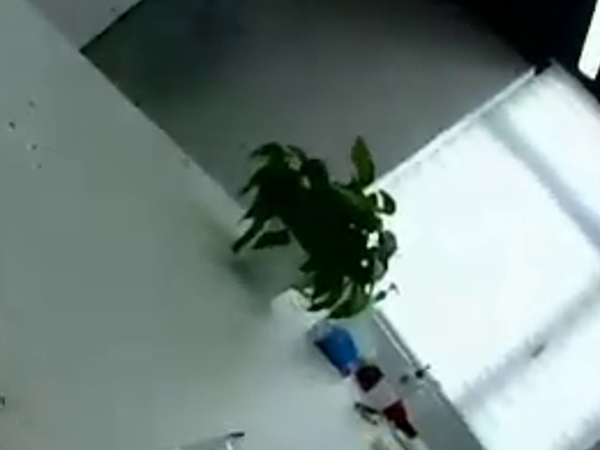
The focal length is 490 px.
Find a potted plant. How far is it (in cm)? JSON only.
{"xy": [317, 222], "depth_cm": 93.4}
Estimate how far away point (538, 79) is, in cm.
260.4
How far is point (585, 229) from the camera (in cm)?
232.0
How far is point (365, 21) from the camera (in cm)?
291.7
